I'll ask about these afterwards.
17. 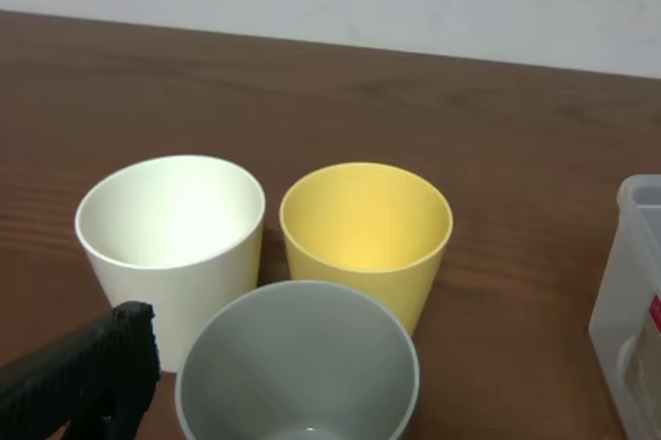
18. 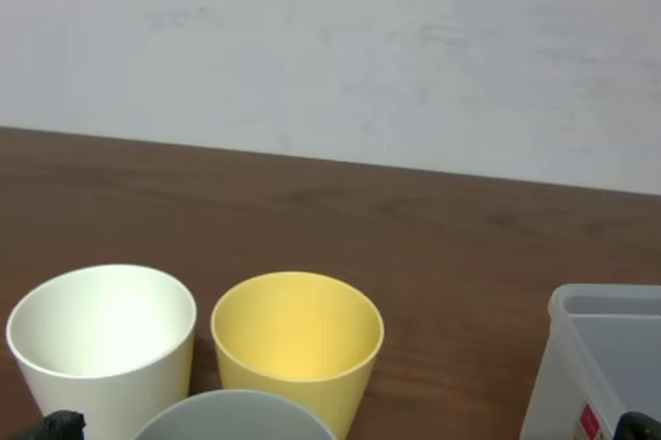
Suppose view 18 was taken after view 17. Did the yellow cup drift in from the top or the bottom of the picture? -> the top
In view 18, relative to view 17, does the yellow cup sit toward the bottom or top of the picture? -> bottom
